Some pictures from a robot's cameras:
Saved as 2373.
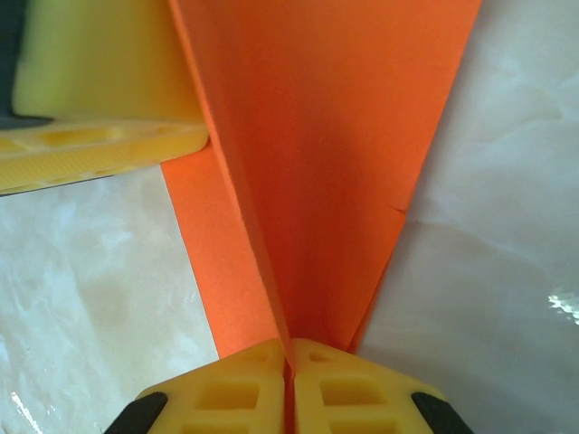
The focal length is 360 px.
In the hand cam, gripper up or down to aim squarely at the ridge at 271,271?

Go up to aim at the ridge at 271,271.

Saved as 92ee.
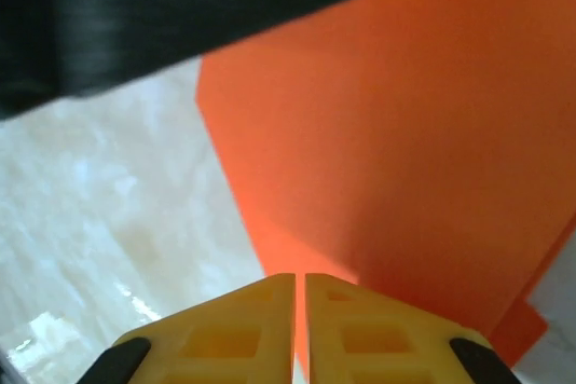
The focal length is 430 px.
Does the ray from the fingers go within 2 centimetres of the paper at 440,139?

No.

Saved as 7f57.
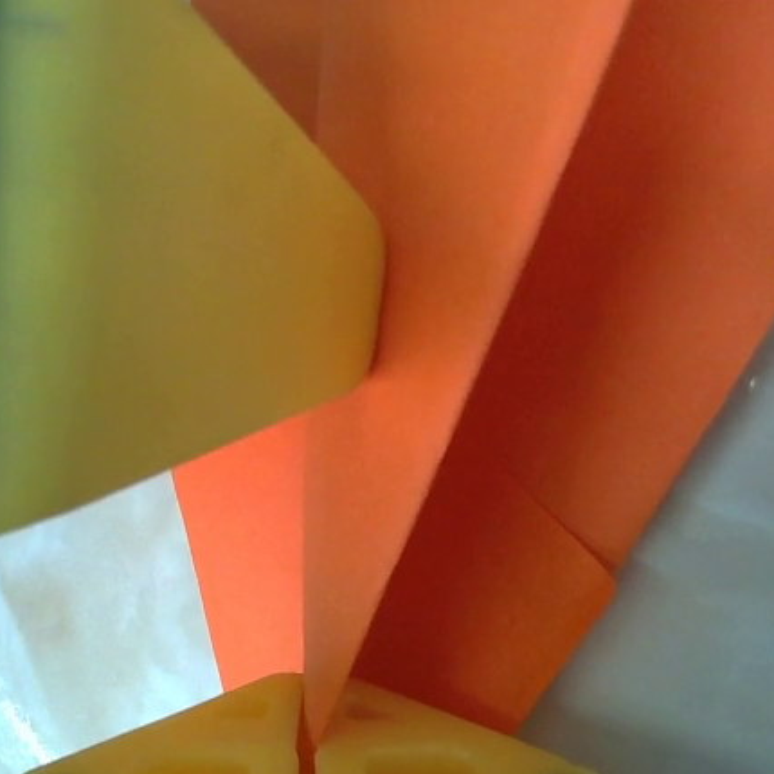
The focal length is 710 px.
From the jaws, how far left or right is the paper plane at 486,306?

Around 1.4 centimetres right.

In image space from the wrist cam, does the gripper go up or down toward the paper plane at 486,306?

It has to go up to point at the paper plane at 486,306.

